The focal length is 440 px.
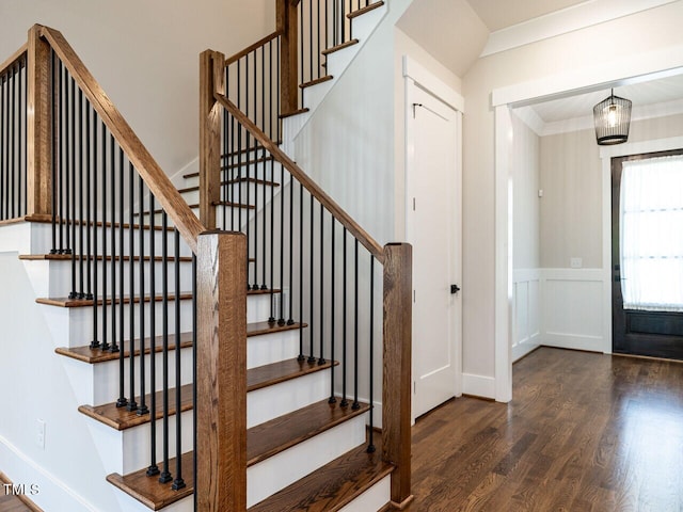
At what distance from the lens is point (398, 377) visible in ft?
6.59

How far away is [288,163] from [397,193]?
77 cm

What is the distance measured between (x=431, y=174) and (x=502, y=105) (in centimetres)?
85

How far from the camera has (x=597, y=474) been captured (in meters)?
2.31

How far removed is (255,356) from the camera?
2346mm

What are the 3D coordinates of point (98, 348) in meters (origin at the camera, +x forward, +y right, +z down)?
(1.81, -1.00, 0.38)

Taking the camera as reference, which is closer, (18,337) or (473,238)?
(18,337)

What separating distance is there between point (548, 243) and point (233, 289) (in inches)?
211

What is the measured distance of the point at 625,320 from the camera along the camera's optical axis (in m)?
5.16

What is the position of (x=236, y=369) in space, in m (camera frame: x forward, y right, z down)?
(1.23, -0.30, 0.32)

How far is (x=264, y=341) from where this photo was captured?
2393 millimetres

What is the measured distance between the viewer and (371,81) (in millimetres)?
2920

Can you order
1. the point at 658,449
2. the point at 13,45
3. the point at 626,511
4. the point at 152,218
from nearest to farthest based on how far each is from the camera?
the point at 152,218 < the point at 626,511 < the point at 658,449 < the point at 13,45

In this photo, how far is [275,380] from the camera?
2111 millimetres

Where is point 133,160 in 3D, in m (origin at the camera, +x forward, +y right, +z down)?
(1.46, -0.69, -0.32)

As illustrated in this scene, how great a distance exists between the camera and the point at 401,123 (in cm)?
289

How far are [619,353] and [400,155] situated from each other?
4131mm

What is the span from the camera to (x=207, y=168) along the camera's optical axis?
107 inches

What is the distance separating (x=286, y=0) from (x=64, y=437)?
3.43 m

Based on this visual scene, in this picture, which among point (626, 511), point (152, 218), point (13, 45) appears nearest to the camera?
point (152, 218)

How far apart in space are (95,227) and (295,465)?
132 centimetres

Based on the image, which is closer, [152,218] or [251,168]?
[152,218]

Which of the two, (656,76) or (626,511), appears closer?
(626,511)
